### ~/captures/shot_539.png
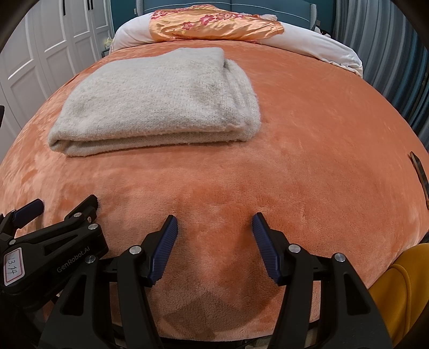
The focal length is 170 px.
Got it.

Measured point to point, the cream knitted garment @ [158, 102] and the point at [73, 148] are 0.131 m apart.
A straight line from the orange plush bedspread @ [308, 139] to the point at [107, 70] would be 0.299 m long.
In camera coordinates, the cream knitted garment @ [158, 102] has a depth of 0.151 m.
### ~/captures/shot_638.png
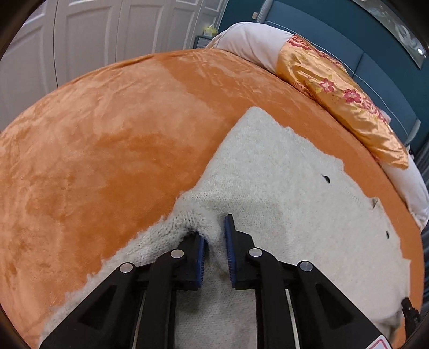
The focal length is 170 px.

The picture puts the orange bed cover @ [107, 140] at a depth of 0.142 m.
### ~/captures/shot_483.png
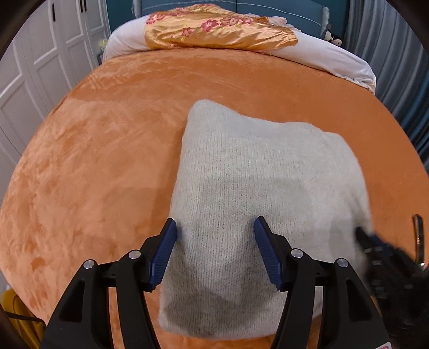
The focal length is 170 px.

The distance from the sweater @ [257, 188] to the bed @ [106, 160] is 0.239 m.
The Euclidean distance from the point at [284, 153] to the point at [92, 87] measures 0.648 m.
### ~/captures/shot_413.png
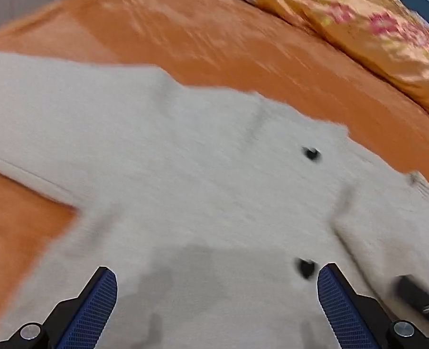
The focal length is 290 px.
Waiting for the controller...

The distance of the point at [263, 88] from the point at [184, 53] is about 0.126 m.
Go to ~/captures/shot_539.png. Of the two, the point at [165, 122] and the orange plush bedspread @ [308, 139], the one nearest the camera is the point at [165, 122].
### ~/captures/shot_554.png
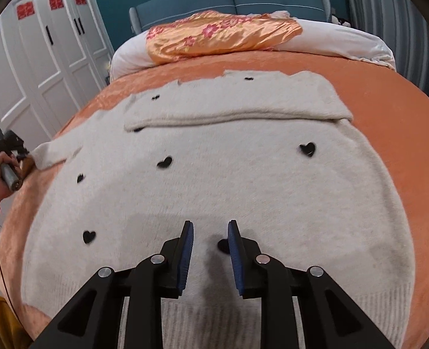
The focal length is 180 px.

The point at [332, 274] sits 0.095 m from the camera.
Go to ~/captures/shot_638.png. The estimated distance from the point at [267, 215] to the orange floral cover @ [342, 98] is 0.619 m.
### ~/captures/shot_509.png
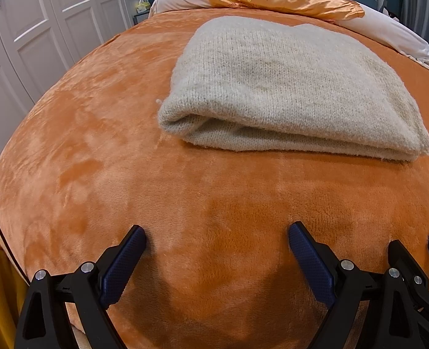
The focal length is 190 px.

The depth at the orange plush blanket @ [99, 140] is 0.161 m.
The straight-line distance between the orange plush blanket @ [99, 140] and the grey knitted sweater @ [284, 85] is 0.168 m.
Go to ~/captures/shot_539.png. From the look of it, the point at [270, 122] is 0.198 m from the camera.
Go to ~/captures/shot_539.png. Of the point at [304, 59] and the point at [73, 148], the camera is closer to the point at [73, 148].
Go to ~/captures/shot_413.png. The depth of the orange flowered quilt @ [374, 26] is 0.578 m.
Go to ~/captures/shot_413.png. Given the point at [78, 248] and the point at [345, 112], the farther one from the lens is the point at [345, 112].
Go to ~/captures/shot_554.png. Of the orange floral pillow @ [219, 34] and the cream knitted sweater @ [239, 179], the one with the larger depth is the orange floral pillow.
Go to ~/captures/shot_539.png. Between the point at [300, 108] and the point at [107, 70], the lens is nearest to the point at [107, 70].
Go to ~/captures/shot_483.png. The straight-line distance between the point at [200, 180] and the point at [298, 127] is 0.153 m.
